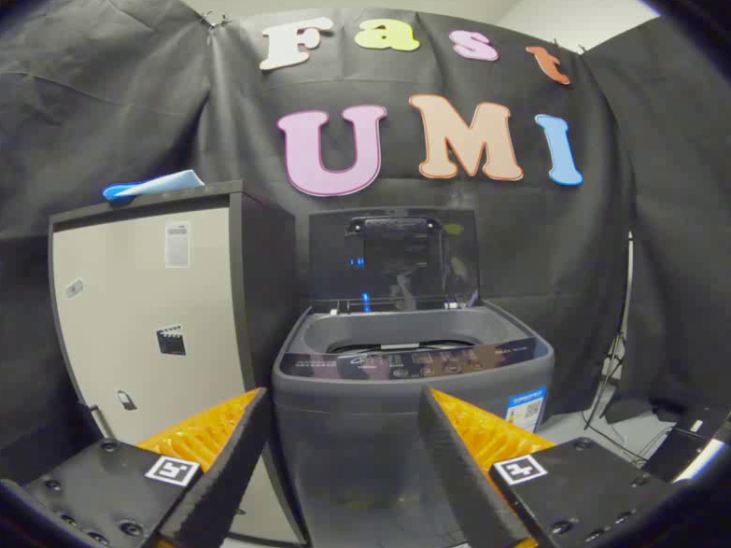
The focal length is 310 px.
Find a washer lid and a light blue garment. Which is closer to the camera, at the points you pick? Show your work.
Washer lid: at (392, 254), depth ≈ 59.2 cm
Light blue garment: at (184, 179), depth ≈ 32.8 cm
Comparison: 32.8 < 59.2
Closer: light blue garment
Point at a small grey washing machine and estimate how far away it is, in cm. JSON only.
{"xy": [396, 333], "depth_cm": 56.7}
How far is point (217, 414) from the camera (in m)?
0.11
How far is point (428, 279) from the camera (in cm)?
59.2
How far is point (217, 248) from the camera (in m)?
0.31
